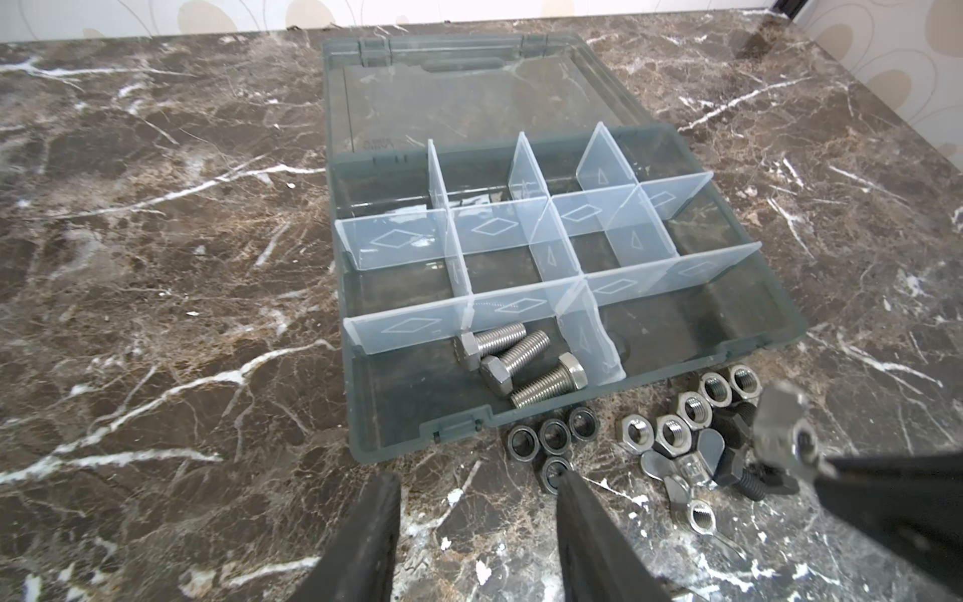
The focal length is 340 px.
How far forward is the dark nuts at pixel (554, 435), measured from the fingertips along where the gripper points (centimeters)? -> Roughly 10.2 centimetres
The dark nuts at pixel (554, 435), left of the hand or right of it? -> Right
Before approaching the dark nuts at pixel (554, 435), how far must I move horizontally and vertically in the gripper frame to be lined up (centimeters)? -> Right: 5.3 centimetres and down: 8.9 centimetres
